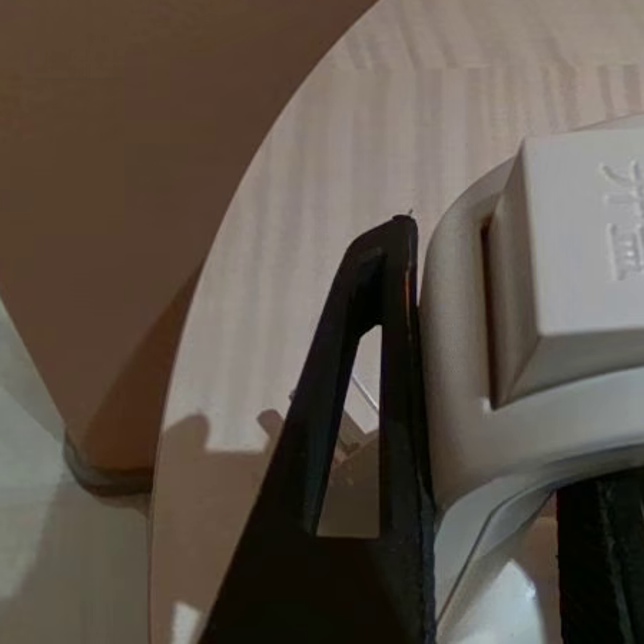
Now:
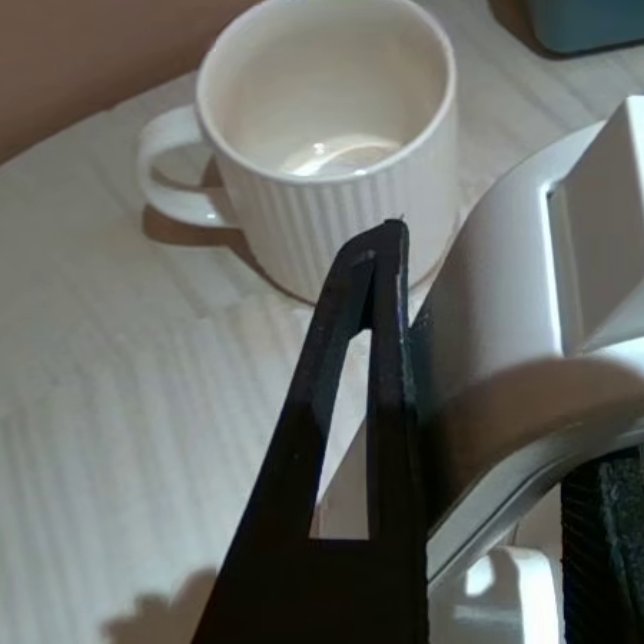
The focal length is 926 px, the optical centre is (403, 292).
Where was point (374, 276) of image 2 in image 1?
on the gripper
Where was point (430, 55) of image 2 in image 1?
out of view
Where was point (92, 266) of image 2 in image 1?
out of view
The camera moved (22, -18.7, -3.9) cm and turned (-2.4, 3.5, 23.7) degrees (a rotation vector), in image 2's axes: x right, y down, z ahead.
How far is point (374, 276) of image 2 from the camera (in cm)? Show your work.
In image 1: it moves with the camera, so can't triangulate
Estimated depth ~ 12.7 cm
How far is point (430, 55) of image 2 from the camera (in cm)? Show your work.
In image 1: out of view, so can't triangulate
Estimated depth ~ 35.5 cm
